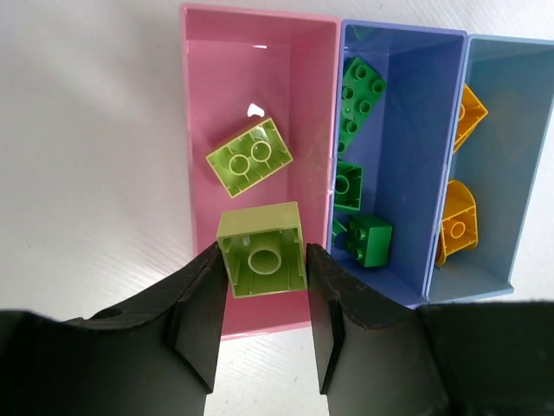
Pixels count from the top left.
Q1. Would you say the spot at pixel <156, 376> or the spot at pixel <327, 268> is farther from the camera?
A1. spot at pixel <327, 268>

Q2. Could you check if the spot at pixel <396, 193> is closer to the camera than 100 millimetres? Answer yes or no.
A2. No.

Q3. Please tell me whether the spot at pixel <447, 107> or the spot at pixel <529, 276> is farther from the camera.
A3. spot at pixel <529, 276>

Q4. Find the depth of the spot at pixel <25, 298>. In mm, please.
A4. 225

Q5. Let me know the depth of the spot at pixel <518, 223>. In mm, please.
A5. 234

